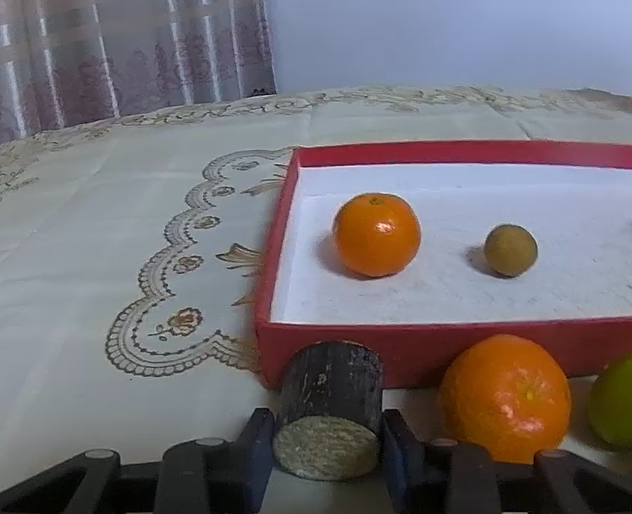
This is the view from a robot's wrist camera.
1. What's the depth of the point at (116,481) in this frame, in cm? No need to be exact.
9
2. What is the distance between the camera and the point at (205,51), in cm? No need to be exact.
115
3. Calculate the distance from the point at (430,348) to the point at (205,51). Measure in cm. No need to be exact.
116
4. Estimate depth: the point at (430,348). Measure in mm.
169
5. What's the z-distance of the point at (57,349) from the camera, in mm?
223
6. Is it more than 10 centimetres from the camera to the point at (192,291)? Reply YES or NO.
YES.
